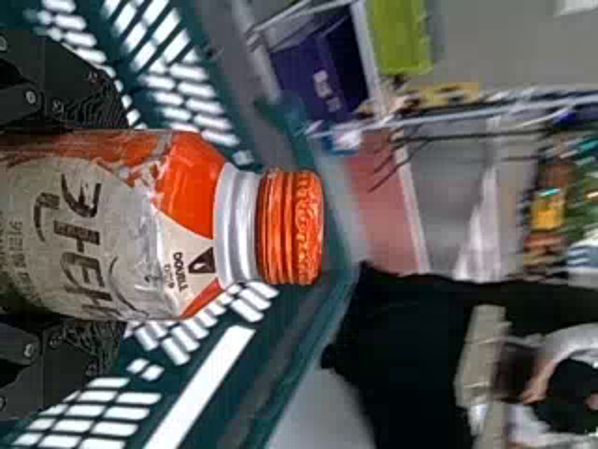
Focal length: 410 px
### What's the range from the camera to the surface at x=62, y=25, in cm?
31.5 cm

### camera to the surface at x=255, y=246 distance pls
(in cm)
13.4 cm

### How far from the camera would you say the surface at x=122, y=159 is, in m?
0.123 m

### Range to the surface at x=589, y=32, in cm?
159.3 cm

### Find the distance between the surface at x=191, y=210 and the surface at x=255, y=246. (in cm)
2.4 cm

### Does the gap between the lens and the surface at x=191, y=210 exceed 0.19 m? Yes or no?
No

